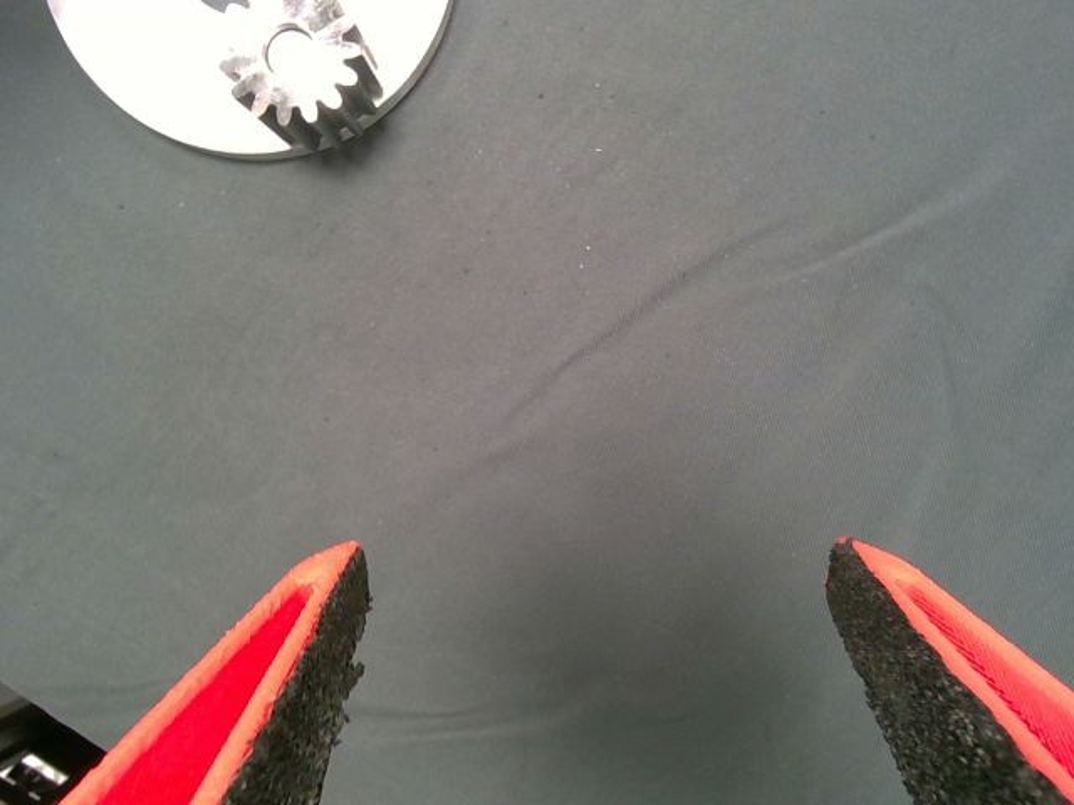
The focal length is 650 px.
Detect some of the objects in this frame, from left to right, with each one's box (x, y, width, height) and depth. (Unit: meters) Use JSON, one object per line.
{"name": "white round plate", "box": [49, 0, 404, 158], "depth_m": 0.212}
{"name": "silver metal gear", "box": [220, 0, 163, 151], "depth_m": 0.193}

